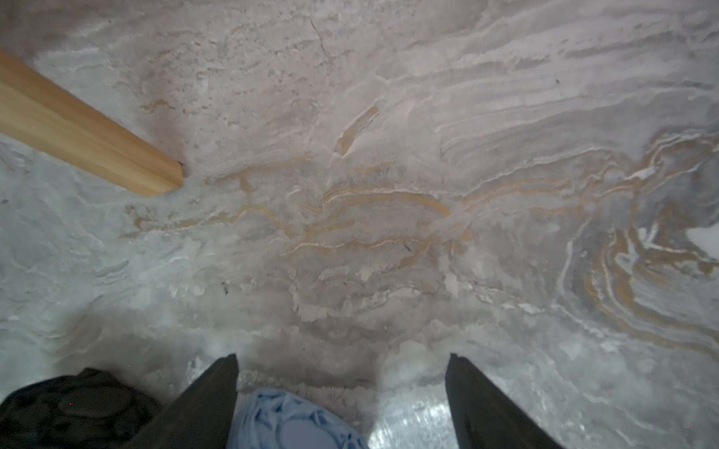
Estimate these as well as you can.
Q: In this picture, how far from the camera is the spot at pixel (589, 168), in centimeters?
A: 11.1 cm
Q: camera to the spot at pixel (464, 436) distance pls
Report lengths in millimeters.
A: 89 mm
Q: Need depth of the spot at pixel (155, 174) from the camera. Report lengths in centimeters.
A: 9.7 cm
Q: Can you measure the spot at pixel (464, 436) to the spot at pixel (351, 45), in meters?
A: 0.143 m
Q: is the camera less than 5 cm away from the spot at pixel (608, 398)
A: No
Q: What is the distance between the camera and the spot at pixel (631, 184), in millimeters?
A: 111 mm
